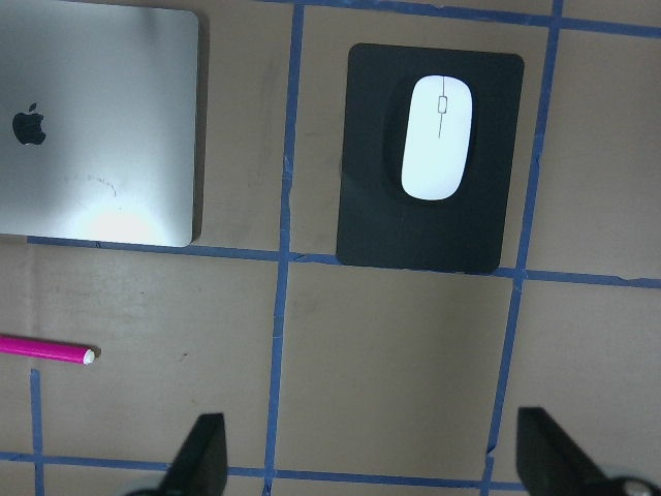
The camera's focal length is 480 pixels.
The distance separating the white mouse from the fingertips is 13.5 inches.
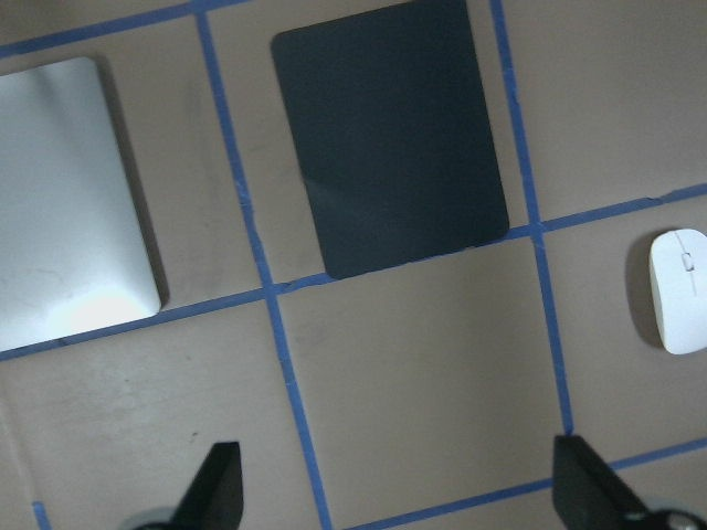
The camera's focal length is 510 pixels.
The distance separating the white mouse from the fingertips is 16.0 inches.
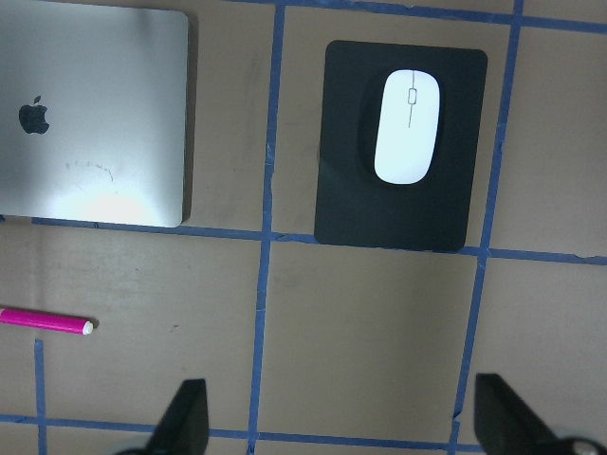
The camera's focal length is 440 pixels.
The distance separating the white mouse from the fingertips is 13.5 inches.
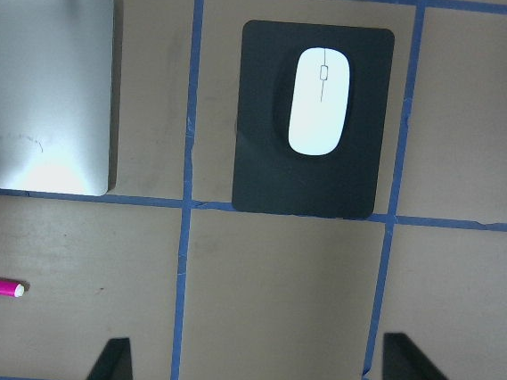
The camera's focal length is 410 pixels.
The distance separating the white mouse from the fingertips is 12.9 inches.
